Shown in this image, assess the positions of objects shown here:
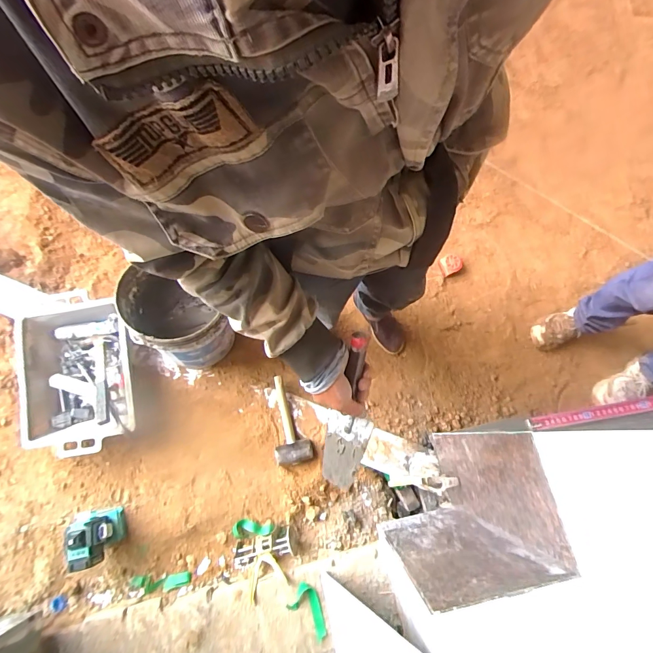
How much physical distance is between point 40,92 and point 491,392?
141.5 centimetres

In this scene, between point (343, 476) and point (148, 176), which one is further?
point (343, 476)

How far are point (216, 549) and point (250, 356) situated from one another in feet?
2.107

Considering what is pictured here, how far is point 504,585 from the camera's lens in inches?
23.34

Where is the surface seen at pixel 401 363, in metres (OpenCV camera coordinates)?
(0.275, 0.136, 1.378)

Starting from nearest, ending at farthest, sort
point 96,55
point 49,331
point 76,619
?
point 96,55, point 76,619, point 49,331

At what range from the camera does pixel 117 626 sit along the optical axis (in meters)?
1.117

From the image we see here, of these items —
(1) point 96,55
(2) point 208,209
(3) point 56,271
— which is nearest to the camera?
(1) point 96,55

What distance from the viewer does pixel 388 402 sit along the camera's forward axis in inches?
52.36

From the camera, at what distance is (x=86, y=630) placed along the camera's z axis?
1.119m

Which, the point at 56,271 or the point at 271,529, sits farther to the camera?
the point at 56,271

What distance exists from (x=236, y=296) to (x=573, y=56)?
2284 millimetres

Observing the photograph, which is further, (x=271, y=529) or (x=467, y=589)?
(x=271, y=529)

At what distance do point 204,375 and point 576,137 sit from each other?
189.5cm

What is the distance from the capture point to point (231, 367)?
134.9 cm

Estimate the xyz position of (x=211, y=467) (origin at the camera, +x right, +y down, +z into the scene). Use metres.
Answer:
(-0.397, 0.484, 1.290)

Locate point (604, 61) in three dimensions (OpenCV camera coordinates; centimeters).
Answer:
(135.3, -129.0, 182.6)

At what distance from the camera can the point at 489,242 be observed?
1.506 meters

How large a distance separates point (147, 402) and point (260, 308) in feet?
3.350

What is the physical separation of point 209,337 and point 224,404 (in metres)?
0.324

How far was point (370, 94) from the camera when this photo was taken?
0.191 metres

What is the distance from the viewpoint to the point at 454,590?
24.21 inches

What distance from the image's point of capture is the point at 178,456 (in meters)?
1.295
